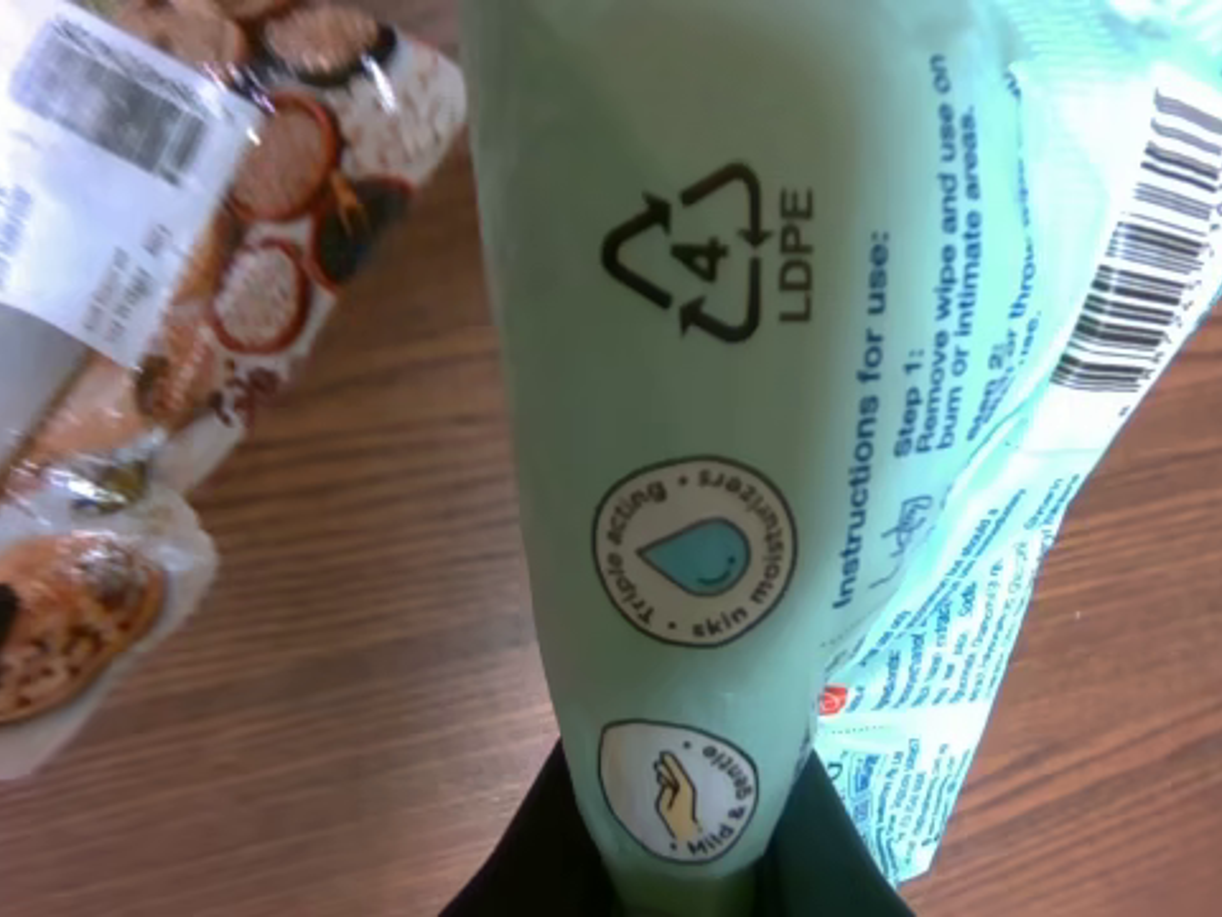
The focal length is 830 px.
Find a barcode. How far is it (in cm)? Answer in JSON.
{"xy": [103, 98], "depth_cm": 12.4}
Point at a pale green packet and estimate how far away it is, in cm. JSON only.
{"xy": [877, 220], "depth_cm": 5.1}
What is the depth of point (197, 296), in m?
0.139
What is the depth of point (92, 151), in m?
0.126
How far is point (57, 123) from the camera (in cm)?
12.4
